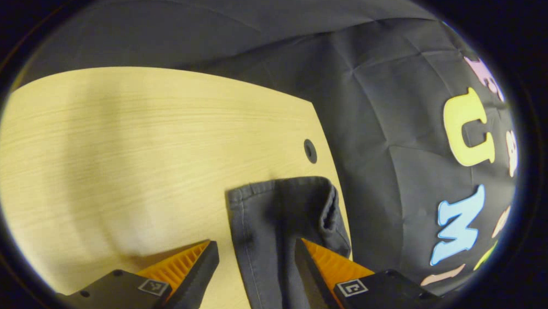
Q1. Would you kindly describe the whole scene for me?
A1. A wide-angle view shows a gripper with orange and black fingers over a piece of dark fabric near the edge of a pale wood-grain table. Behind the table hangs creased black cloth, with colourful letters, including a U and an M, along the right side.

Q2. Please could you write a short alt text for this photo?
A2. Gripper above dark fabric on a table

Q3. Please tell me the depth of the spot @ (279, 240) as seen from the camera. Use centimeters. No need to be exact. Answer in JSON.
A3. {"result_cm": 24}

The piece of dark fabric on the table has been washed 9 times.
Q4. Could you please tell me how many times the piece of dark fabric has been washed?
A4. 9 times

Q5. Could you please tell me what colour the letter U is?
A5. Yellow

